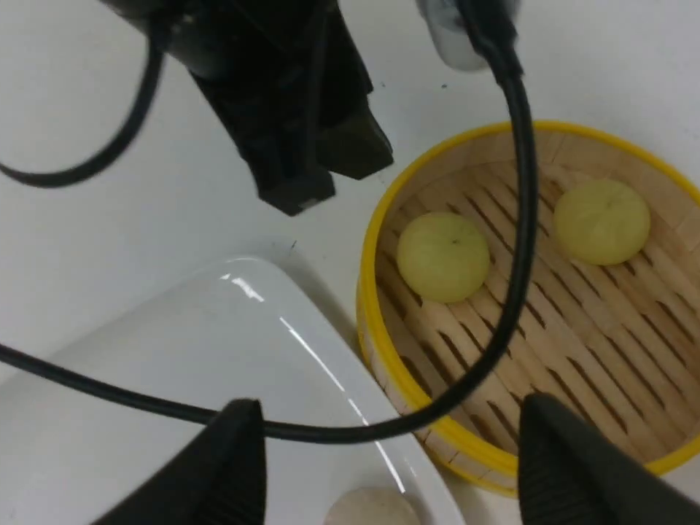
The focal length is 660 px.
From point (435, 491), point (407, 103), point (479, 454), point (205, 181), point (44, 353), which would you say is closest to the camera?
point (479, 454)

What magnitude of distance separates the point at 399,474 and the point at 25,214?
0.998 ft

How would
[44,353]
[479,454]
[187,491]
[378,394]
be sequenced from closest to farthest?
[187,491] < [479,454] < [378,394] < [44,353]

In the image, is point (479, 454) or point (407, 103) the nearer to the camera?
point (479, 454)

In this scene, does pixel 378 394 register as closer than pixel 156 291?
Yes

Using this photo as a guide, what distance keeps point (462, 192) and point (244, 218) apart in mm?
150

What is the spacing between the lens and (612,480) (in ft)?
0.275

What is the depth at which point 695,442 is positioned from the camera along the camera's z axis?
0.328m

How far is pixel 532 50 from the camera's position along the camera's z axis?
54.1cm

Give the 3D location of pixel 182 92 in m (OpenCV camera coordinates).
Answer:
(-0.127, -0.129, 0.511)

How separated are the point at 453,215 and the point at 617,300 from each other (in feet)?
0.377

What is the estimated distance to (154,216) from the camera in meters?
0.458

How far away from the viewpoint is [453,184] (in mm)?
441

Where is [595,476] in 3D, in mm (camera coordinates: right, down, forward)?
(32, 28, 85)

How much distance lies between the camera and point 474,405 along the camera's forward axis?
372 mm

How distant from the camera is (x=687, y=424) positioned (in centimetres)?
36.5

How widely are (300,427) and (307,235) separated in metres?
0.136

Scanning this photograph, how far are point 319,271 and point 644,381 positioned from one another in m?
0.211

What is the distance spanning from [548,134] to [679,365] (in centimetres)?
16.3

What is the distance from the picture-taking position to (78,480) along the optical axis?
36.9cm

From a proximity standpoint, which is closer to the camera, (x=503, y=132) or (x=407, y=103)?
(x=503, y=132)

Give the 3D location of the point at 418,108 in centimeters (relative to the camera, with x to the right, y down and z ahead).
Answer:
(5.3, -11.9, 51.0)

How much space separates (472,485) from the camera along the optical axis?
37.7cm
